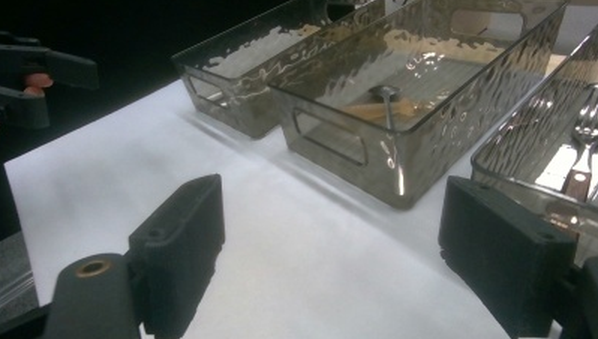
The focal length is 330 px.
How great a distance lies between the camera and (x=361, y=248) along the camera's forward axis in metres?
0.237

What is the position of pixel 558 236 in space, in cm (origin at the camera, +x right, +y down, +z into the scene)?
(5.3, 1.4, 6.5)

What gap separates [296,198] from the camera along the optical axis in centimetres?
29.0

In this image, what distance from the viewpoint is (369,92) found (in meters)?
0.395

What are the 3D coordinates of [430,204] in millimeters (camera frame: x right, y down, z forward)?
(104, 28, 254)

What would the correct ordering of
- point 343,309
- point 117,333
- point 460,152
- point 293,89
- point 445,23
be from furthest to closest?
point 445,23
point 293,89
point 460,152
point 343,309
point 117,333

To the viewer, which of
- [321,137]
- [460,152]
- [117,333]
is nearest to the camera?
[117,333]

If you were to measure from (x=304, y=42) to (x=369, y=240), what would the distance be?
238 mm

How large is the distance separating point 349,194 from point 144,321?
22.7cm

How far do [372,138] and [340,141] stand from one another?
0.113 m

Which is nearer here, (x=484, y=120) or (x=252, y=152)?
(x=484, y=120)

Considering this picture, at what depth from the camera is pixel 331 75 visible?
13.84 inches

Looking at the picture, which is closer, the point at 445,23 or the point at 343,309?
the point at 343,309

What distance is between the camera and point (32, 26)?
2.547 ft

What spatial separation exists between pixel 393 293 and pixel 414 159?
0.295 ft

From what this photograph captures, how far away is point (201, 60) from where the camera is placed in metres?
0.446

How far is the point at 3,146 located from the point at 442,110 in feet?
4.262

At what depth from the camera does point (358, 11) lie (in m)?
0.407

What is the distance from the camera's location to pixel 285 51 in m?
0.353

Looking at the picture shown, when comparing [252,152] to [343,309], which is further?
[252,152]

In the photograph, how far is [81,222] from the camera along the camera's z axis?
0.326m

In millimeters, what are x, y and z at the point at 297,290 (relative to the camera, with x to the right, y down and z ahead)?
(-1, 83, 223)
